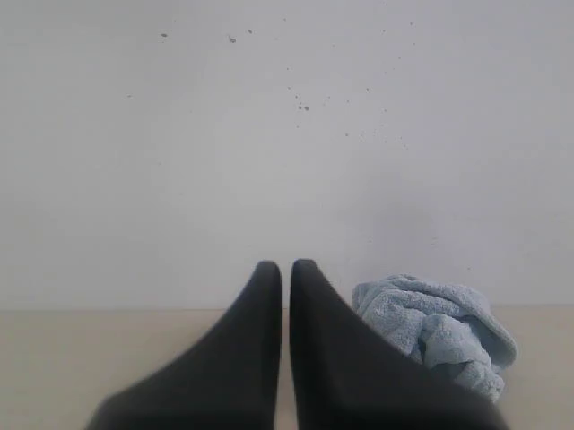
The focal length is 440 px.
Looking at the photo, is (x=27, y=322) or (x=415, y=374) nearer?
(x=415, y=374)

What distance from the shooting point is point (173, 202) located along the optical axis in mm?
672

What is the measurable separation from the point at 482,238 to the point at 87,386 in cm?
58.6

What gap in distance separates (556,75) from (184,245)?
608 mm

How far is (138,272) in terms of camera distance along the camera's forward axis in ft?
2.25

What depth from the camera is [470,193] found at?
688 mm

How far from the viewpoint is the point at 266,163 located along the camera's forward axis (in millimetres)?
673

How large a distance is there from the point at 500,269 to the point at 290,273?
69.5 cm

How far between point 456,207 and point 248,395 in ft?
2.27

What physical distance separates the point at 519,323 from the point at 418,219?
0.20m

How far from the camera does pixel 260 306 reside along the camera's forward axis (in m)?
0.09

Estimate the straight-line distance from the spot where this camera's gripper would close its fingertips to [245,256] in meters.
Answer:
0.57

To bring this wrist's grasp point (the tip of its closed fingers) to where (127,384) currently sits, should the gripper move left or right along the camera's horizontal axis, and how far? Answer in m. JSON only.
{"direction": "left", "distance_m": 0.179}

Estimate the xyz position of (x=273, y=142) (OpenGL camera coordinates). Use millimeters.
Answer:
(-19, 80, -671)

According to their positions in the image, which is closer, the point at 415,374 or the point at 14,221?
the point at 415,374

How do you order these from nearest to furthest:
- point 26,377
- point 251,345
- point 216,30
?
point 251,345
point 26,377
point 216,30

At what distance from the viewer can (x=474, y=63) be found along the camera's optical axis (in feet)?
2.15

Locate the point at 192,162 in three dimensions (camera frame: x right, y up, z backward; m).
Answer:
(-0.140, 0.049, -0.665)

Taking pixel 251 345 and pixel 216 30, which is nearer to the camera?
pixel 251 345

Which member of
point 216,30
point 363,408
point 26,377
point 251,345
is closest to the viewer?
point 363,408

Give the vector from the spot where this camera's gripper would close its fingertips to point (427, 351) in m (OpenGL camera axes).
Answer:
(0.145, -0.130, -0.341)

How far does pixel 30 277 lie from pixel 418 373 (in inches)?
29.71

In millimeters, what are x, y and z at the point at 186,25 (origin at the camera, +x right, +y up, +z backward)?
(-141, 240, -629)

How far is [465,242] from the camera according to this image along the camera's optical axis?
702 mm

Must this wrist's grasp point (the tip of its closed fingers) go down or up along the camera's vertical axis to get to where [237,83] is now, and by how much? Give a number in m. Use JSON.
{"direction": "up", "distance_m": 0.196}

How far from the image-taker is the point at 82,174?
661 millimetres

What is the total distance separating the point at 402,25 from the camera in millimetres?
648
